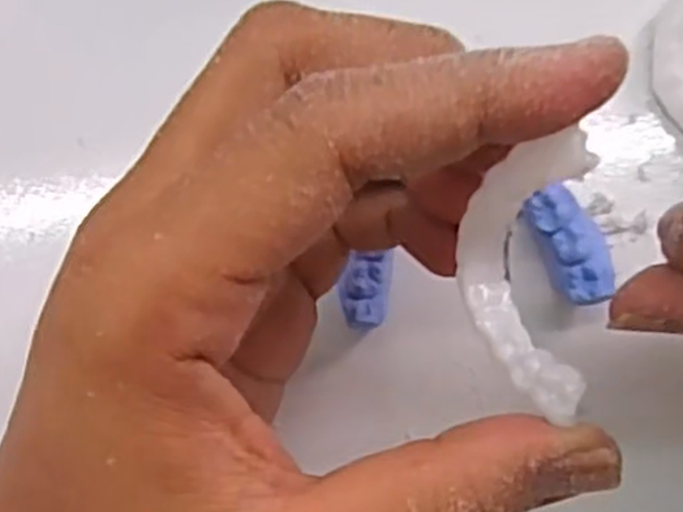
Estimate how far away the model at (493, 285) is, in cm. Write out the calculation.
Endpoints: (568, 127), (555, 425)
Real size ≈ 5.6 cm
Size in the image = √((568 − 555)² + (425 − 127)²) = 298 px
Focal length ≈ 860 px
Distance = focal length × real size ÷ size in the image = 860 × 5.6 ÷ 298 = 16.2 cm
